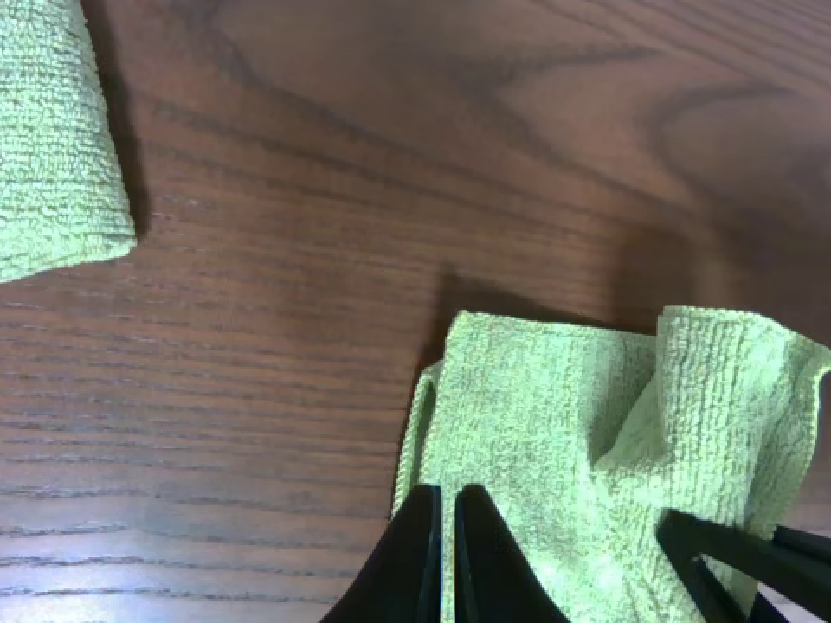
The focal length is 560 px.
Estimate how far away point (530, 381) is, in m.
0.225
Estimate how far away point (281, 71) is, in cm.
20.7
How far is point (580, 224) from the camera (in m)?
0.250
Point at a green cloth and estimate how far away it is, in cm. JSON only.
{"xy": [610, 426], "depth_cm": 23.2}
